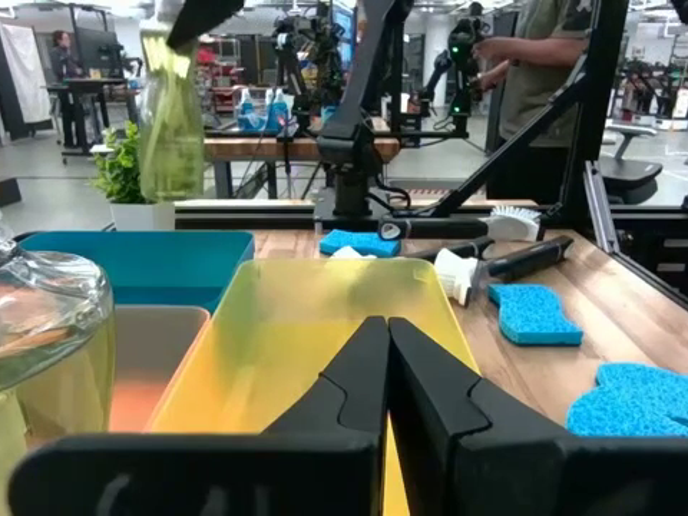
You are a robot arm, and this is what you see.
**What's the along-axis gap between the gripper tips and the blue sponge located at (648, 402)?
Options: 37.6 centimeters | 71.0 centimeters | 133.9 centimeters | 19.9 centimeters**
19.9 centimeters

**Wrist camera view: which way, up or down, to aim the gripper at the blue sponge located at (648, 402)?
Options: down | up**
down

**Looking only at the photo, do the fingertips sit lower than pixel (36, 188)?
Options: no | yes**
yes

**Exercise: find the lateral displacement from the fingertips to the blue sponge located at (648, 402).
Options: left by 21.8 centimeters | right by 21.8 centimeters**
right by 21.8 centimeters

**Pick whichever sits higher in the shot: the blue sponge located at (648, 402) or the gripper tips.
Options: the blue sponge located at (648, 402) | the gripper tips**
the gripper tips

